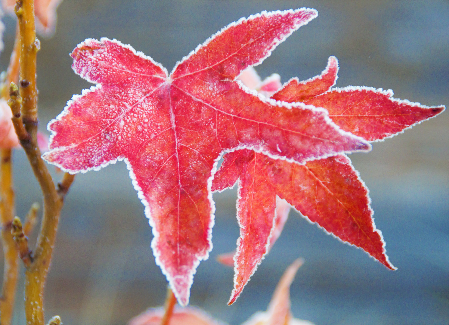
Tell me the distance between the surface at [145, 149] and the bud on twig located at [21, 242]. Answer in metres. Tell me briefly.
0.049 m
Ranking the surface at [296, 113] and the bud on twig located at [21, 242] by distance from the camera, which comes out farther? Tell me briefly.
Looks like the bud on twig located at [21, 242].
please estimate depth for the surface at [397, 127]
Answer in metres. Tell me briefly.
Looks like 0.130 m.
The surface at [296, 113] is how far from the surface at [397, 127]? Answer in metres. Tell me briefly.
Looks like 0.032 m.
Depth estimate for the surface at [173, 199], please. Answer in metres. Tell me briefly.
Roughly 0.123 m from the viewpoint.
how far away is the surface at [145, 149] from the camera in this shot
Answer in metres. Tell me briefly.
Looks like 0.128 m.
